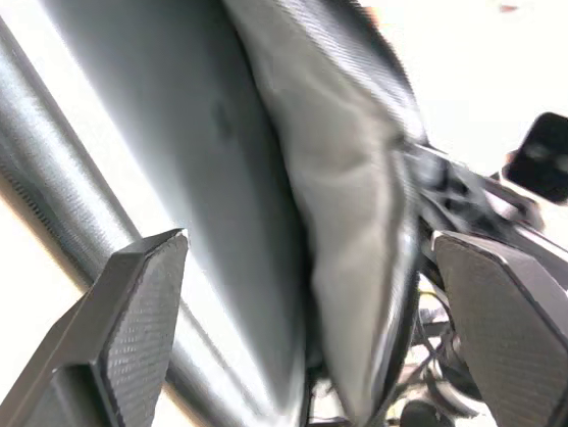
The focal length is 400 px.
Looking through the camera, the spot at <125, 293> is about 7.1 cm away.
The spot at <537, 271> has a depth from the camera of 7.5 cm.
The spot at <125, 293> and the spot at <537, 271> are 7.5 cm apart.
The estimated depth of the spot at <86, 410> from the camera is 6.2 cm.
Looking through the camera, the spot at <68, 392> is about 6.0 cm away.
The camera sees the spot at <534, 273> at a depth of 7.4 cm.
